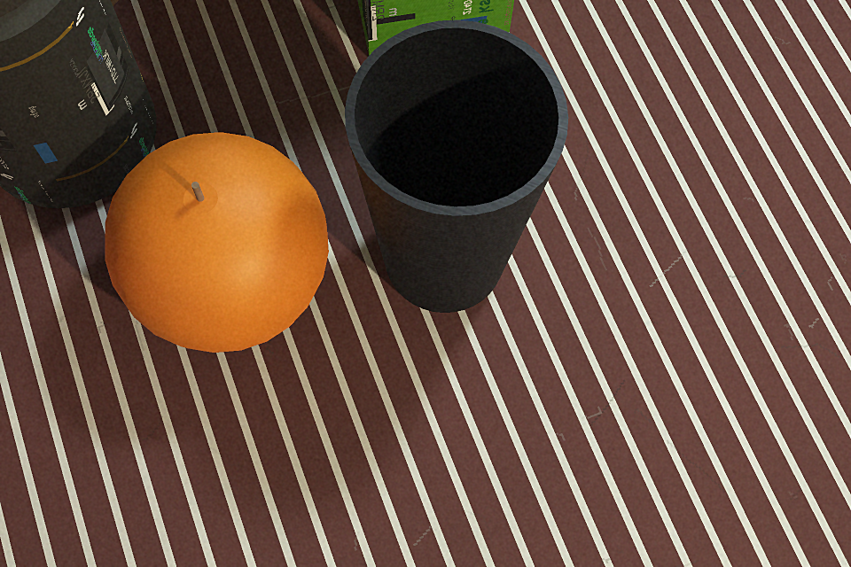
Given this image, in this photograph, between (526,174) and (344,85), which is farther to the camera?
(344,85)

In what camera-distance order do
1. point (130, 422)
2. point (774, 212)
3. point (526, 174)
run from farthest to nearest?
1. point (774, 212)
2. point (130, 422)
3. point (526, 174)

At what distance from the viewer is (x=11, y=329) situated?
0.429 meters

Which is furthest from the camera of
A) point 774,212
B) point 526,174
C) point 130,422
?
point 774,212

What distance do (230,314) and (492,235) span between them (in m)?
0.095

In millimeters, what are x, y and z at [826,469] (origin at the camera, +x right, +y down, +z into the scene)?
(153, 71, 414)

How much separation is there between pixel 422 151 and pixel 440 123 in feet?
0.055

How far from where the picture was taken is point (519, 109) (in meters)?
0.369

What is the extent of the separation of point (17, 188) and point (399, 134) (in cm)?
15.8

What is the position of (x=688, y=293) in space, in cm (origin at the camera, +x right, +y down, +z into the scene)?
(10.6, 0.4, 43.9)

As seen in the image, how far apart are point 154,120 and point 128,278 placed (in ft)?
0.338

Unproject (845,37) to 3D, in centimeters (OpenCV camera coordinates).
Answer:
(18.7, -11.0, 48.5)

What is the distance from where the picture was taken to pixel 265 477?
0.409 metres

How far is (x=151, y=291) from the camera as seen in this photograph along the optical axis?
371 millimetres

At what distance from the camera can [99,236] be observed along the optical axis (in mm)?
444

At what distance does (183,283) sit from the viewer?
1.202 feet

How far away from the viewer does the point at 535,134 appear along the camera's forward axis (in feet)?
1.198

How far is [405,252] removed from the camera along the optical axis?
372mm

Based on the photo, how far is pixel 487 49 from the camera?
0.355 meters

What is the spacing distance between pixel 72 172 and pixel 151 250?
7.3 centimetres

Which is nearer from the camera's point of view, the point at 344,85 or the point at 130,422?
the point at 130,422

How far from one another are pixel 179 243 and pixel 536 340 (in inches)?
5.79
